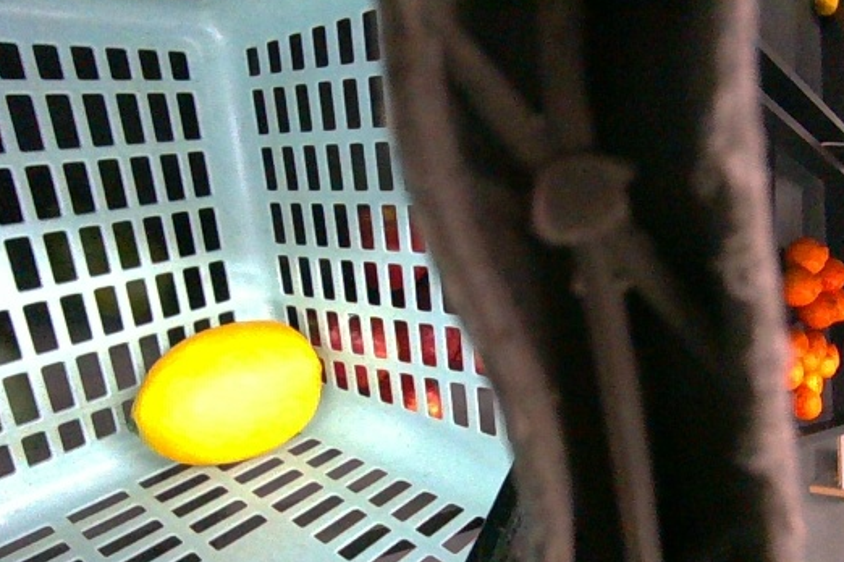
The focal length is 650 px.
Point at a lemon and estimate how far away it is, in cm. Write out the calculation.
Position in the image: (228, 393)
Endpoints: (210, 329), (245, 460)
Size in the image = √((245 - 210)² + (460 - 329)²) = 136 px
Physical size ≈ 6.6 cm
Depth = focal length × physical size / size in the image = 650 × 6.6 / 136 = 31.5 cm
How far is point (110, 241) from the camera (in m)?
0.285
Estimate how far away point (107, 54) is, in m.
0.273
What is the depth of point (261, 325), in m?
0.332
